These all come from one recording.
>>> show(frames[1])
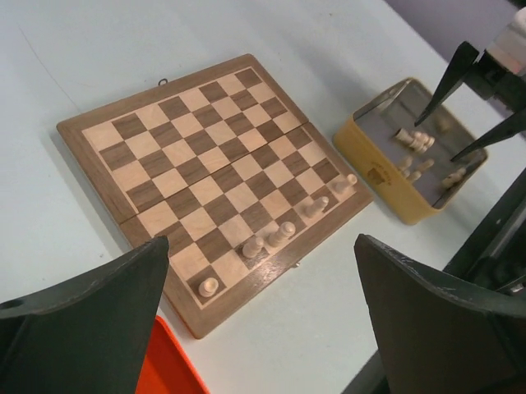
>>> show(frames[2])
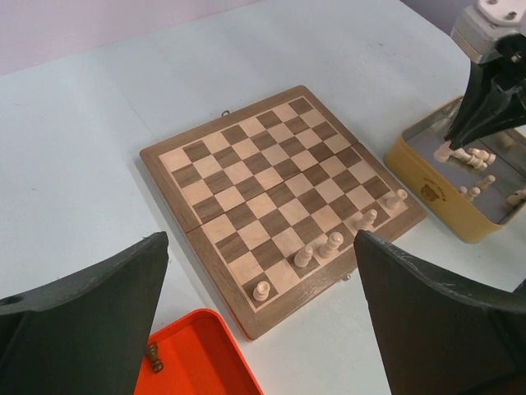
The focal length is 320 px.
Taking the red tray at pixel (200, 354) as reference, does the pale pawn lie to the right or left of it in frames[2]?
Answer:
Right.
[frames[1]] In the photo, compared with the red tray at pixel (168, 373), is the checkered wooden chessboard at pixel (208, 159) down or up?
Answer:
Up.
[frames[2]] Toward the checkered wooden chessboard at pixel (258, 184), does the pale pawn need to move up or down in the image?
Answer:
Up.
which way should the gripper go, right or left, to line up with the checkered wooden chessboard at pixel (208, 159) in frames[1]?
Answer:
Left.
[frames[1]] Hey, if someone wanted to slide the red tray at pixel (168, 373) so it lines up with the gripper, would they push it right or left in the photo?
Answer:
Right.
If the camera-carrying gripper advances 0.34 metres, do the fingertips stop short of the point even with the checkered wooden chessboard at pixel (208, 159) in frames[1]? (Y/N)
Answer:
N.
